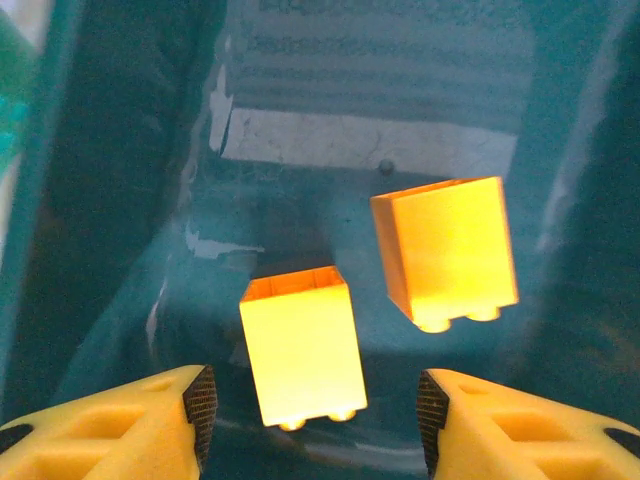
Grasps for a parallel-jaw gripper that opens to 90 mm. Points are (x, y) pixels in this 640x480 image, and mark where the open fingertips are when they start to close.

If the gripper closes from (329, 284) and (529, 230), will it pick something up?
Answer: No

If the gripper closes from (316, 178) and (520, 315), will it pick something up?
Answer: Yes

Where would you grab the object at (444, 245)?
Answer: [[427, 360], [434, 130]]

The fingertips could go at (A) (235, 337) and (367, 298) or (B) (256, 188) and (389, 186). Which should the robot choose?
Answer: A

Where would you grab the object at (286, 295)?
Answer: [[227, 349], [379, 321]]

